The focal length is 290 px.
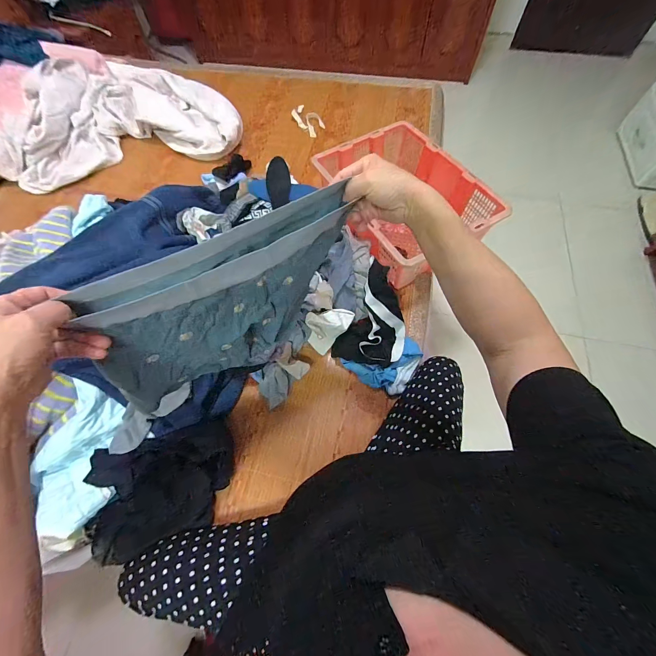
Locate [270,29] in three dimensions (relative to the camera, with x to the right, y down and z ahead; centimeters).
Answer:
(-36.2, -188.0, 183.2)

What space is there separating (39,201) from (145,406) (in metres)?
1.02

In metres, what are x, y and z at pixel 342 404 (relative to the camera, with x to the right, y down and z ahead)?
(0.034, 0.183, 0.698)

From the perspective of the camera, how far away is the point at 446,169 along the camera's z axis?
2.711ft

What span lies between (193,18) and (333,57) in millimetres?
871

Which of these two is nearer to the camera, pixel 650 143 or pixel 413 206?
pixel 413 206

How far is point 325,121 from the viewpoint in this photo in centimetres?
116.0

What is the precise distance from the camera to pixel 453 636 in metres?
0.17

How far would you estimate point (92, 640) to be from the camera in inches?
32.08

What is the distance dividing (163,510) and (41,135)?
4.092ft

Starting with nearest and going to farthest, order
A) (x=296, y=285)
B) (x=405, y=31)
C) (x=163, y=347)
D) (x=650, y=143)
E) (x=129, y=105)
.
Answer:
1. (x=163, y=347)
2. (x=296, y=285)
3. (x=129, y=105)
4. (x=650, y=143)
5. (x=405, y=31)

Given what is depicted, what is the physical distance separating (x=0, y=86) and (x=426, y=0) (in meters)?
1.99

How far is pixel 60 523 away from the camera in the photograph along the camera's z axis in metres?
0.50

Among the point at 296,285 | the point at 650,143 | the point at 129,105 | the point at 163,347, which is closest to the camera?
the point at 163,347

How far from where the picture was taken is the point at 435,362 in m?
0.70

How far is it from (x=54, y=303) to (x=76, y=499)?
0.45m

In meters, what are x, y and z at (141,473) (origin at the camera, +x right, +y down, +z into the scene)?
(-0.356, 0.277, 0.555)

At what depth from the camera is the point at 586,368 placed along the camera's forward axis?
1.20 metres

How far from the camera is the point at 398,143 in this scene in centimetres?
93.7

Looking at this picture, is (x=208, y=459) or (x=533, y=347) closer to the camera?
(x=533, y=347)

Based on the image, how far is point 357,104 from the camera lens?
113.5cm

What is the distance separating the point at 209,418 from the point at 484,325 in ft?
1.89

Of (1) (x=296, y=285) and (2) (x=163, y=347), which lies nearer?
(2) (x=163, y=347)
